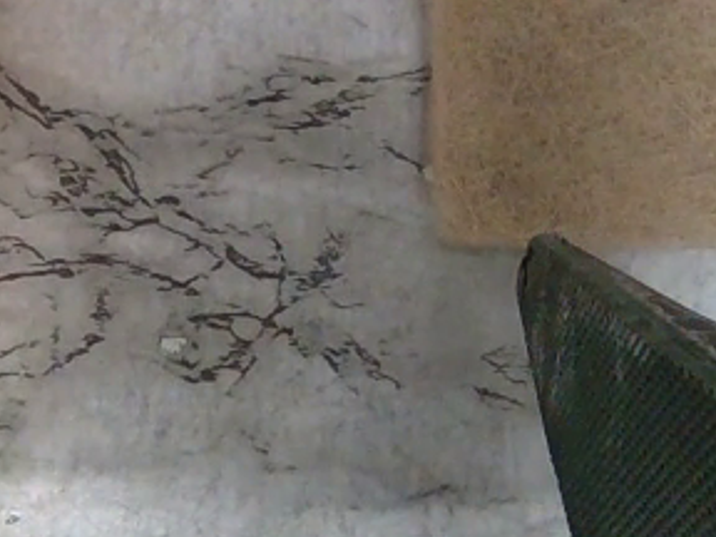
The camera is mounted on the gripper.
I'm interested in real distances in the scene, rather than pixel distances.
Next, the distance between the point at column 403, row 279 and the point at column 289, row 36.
5.1cm
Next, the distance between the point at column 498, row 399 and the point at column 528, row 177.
4.0cm
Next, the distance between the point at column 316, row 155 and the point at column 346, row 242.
1.7cm
